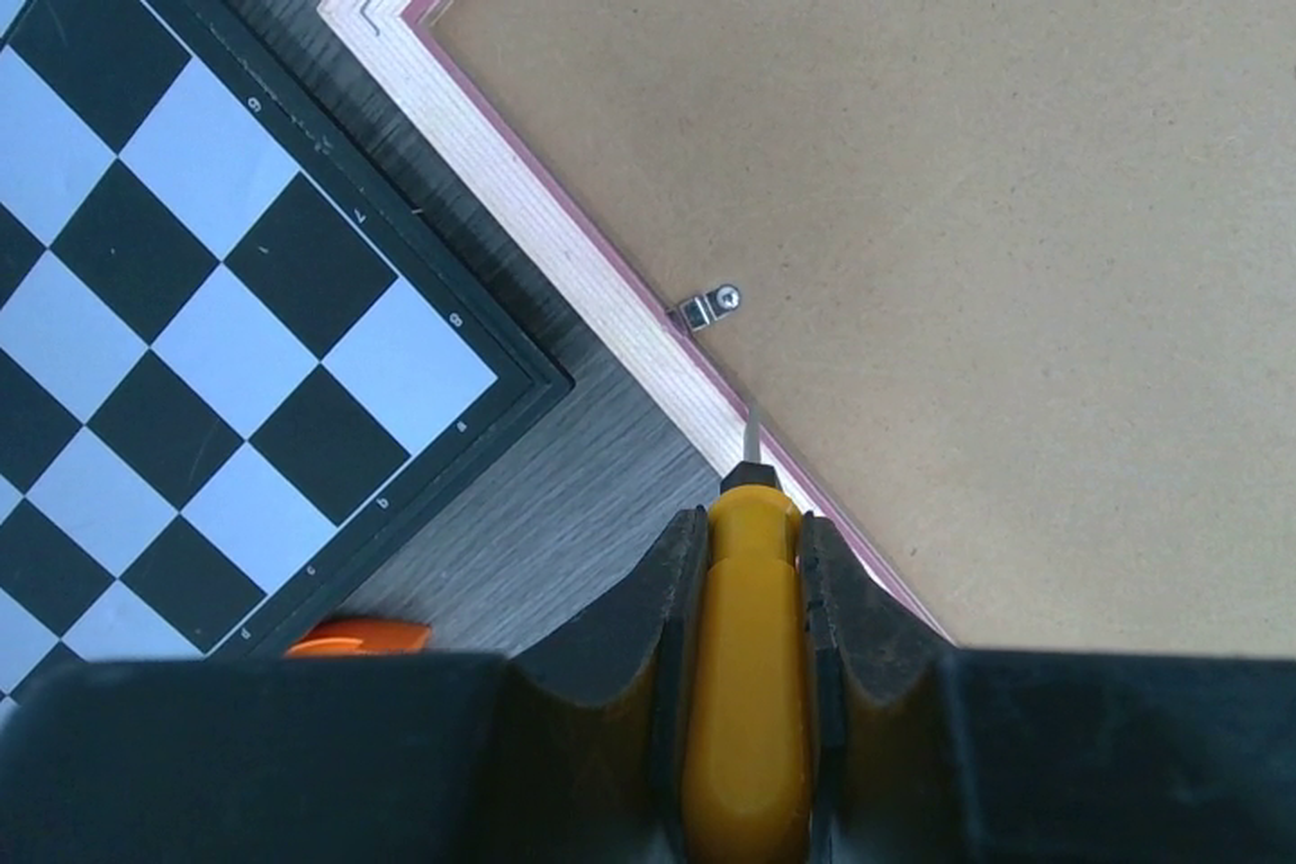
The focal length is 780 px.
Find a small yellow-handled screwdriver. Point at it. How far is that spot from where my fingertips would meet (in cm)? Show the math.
Where the fingertips would meet: pixel (749, 530), depth: about 14.9 cm
Small yellow-handled screwdriver: pixel (760, 517), depth: about 12.7 cm
Ahead = object depth - fingertip depth = 12.7 - 14.9 = -2.2 cm
Right of the fingertips: about 0.2 cm
Down from the fingertips: about -0.5 cm
Distance = sqrt(ahead^2 + right^2 + down^2) = sqrt((-2.2)^2 + 0.2^2 + (-0.5)^2) = 2.3 cm
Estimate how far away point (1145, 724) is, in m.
0.03
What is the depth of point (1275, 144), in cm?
17.9
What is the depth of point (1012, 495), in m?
0.21
